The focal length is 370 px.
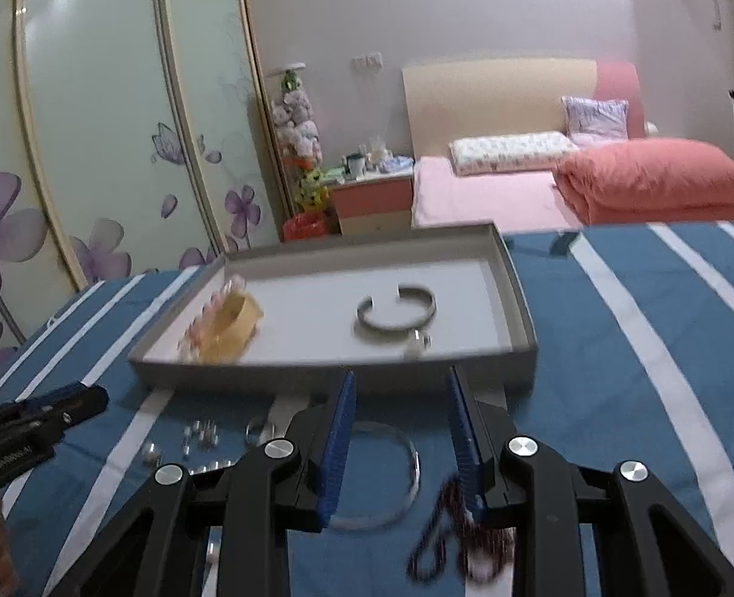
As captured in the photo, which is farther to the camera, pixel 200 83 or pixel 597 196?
pixel 200 83

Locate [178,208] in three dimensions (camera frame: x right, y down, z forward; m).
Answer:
(-0.806, -0.368, 1.411)

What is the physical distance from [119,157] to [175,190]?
0.35 meters

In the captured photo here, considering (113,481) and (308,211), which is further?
(308,211)

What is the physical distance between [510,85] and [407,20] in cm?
71.6

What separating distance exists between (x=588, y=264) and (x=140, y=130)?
4.952 ft

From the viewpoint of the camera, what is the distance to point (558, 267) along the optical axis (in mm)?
332

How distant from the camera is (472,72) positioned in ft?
5.80

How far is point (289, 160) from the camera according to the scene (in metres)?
2.08

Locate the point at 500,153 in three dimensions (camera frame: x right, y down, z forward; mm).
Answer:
(634, -699, 1624)

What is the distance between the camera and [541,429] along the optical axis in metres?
0.19

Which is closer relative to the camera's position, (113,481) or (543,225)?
(113,481)

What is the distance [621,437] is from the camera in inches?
6.52

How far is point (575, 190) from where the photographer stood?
1.18 meters

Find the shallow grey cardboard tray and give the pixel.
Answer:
(335,378)

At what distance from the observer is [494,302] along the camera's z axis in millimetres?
305

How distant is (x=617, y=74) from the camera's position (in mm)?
1545

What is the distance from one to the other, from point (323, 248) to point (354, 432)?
24.6 centimetres
